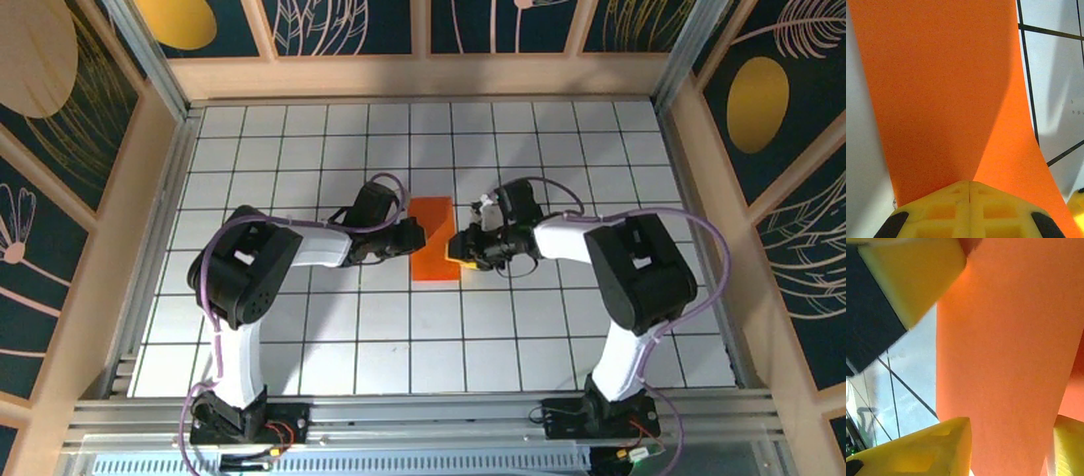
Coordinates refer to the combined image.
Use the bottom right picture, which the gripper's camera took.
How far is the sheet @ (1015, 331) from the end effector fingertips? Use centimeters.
approximately 3.7 centimeters
